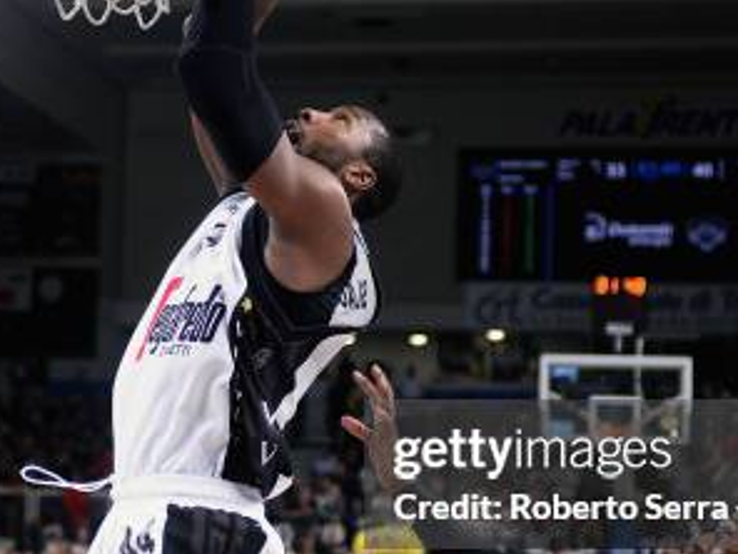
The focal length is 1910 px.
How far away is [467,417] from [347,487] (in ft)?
6.89

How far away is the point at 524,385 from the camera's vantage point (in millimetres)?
30842

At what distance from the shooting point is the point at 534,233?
28.8m

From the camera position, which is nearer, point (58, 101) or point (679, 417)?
point (679, 417)

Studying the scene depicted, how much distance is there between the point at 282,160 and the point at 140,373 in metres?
0.67

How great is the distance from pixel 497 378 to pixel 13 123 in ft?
29.4

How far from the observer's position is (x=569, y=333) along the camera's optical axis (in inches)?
1194

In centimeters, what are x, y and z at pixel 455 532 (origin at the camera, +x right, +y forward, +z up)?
(17, 370, -49)

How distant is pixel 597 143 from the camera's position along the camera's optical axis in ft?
101

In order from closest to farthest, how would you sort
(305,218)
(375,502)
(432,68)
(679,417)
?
(305,218)
(679,417)
(375,502)
(432,68)

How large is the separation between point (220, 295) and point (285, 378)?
0.78ft

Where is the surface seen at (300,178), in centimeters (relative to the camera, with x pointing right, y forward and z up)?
(-12, 335, 17)

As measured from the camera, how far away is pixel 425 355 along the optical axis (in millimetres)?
33681

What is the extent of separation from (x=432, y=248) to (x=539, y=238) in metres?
3.58

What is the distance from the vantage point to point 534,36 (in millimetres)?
28962

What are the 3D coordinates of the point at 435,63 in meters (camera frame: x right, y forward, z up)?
(1.06, 30.99, 3.44)

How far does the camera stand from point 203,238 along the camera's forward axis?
3.86 metres

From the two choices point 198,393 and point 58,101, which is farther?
point 58,101

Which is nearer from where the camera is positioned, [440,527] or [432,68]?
[440,527]

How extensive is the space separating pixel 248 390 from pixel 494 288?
88.7 feet

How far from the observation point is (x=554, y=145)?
30.6m

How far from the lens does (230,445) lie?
3706 mm

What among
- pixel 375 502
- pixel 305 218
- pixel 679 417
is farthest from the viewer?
pixel 375 502
